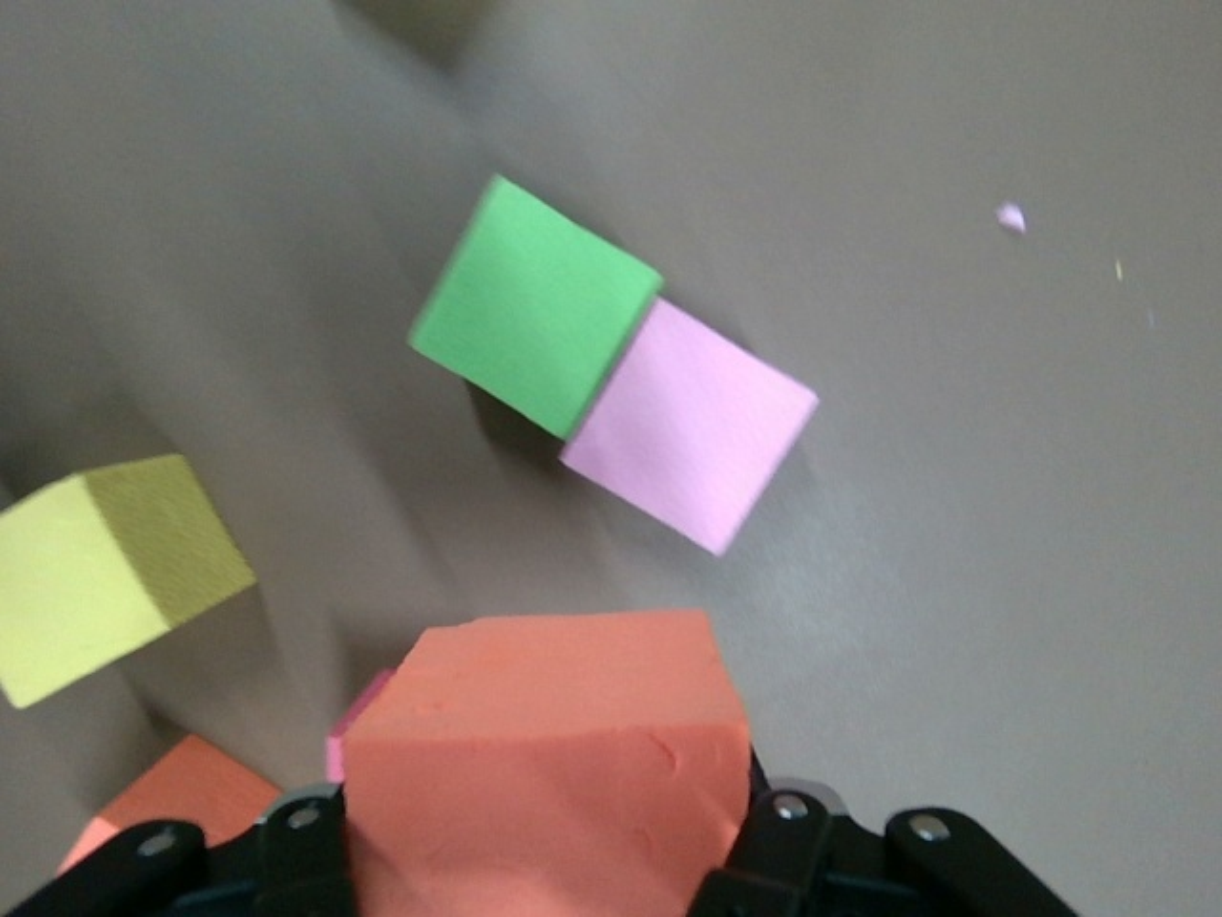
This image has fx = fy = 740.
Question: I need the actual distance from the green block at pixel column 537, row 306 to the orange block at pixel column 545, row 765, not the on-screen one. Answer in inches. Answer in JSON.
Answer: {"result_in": 6.2}

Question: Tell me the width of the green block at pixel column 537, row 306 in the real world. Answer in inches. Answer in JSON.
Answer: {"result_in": 2.3}

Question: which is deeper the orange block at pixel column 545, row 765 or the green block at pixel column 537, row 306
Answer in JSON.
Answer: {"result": "green block"}

